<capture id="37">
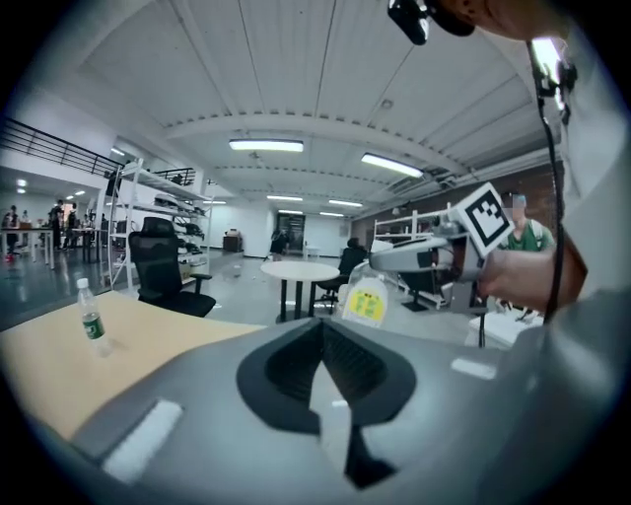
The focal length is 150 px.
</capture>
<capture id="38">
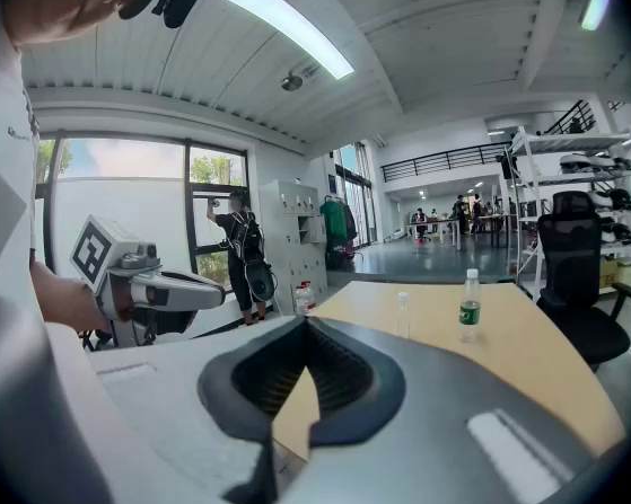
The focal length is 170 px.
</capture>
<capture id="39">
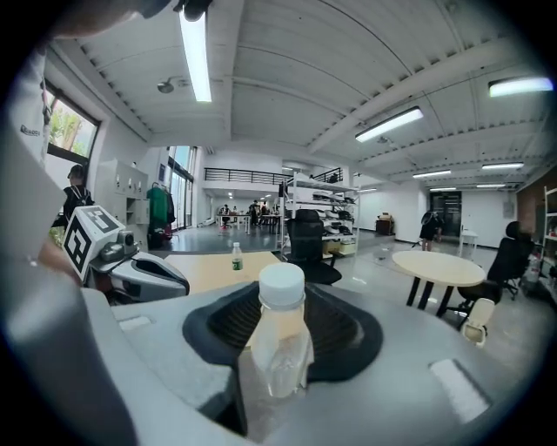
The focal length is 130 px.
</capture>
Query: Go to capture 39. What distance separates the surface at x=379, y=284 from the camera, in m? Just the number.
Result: 1.79
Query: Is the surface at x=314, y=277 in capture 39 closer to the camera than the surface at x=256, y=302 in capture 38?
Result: Yep.
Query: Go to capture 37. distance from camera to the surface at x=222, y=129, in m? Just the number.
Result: 1.55
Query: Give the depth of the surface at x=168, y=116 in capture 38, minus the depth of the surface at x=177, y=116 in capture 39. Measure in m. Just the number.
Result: -0.37
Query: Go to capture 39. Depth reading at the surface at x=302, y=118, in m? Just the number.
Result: 1.92
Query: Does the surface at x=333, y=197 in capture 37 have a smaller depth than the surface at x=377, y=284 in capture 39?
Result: Nope.
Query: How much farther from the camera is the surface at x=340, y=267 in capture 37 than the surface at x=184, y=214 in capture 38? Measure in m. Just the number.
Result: 0.71
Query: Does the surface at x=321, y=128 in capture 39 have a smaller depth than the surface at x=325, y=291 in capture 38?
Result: Yep.
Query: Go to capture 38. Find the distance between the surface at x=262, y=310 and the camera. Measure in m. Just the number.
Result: 1.98
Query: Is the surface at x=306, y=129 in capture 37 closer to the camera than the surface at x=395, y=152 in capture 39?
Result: Yep.
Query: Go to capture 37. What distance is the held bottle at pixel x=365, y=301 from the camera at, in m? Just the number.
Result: 0.19
